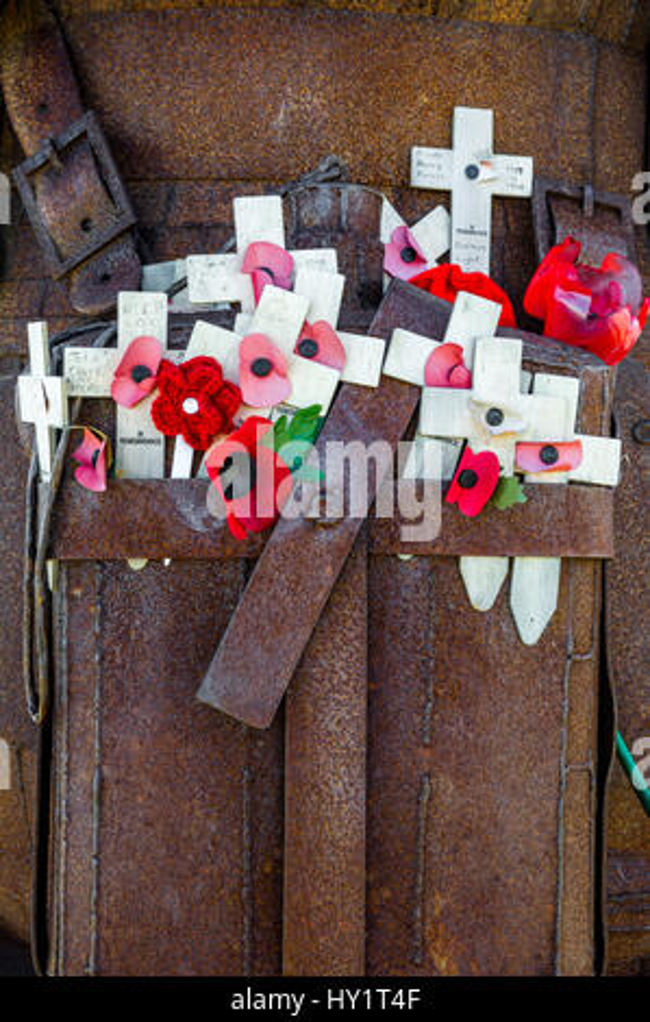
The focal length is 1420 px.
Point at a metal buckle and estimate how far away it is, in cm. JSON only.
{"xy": [59, 164], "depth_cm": 84.3}
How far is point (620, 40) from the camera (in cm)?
91.0
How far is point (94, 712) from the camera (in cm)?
77.8
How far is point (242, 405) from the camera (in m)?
0.782
